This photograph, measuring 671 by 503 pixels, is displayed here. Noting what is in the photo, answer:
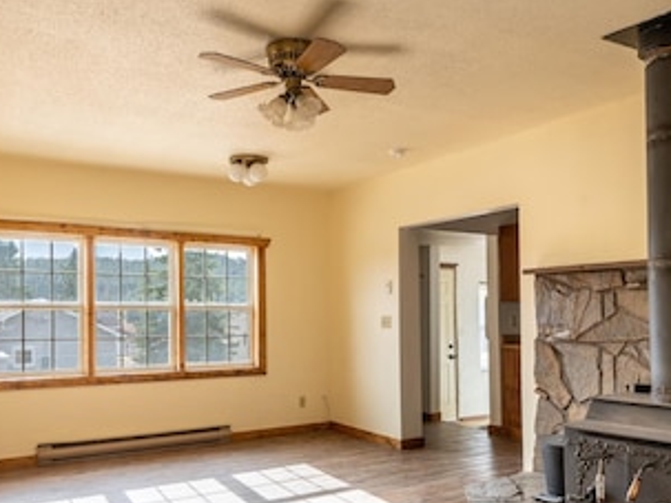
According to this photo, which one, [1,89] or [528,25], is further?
[1,89]

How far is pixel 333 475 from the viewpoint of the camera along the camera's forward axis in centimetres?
510

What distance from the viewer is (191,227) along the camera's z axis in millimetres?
6506

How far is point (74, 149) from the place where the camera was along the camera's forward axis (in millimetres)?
5471

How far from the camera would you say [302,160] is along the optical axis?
19.1 feet

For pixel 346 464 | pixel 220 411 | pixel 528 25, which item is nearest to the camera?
pixel 528 25

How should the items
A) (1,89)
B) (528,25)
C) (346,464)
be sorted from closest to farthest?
(528,25) → (1,89) → (346,464)

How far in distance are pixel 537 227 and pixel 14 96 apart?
346 centimetres

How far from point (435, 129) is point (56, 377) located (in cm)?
378

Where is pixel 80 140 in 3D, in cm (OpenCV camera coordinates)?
(-189, -80, 520)

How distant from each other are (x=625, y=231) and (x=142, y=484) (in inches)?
149

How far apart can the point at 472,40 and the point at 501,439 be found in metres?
4.31

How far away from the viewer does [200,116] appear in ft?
14.9

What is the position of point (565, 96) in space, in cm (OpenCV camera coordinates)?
(141, -93, 417)

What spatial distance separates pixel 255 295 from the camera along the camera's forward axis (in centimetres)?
683

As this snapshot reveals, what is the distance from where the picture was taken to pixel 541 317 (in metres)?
4.59

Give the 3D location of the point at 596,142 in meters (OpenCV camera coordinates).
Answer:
(1.69, -0.69, 4.38)

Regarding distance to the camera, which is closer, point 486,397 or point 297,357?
point 297,357

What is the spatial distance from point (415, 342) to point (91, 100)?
3.48 metres

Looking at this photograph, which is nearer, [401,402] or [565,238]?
[565,238]

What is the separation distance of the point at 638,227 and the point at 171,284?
4168mm

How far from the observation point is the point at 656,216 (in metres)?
3.01

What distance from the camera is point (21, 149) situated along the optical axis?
548 cm
